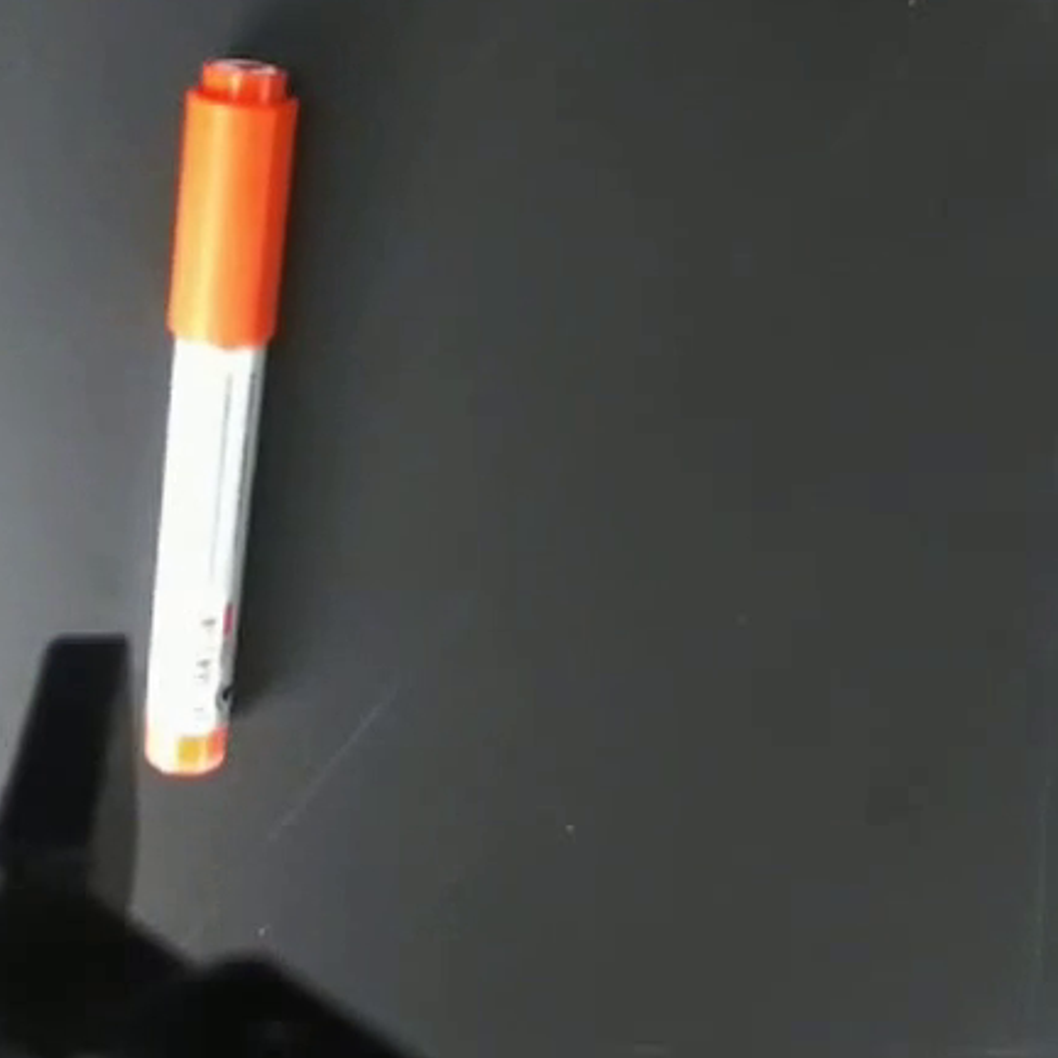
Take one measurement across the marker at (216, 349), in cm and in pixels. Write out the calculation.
Actual size ≈ 14.1 cm
Edge pixels: (175, 775), (245, 63)
Size in the image = sqrt((245 - 175)^2 + (775 - 63)^2) = 715 px
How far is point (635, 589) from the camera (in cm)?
37.1
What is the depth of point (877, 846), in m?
0.402
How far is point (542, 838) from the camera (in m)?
0.394
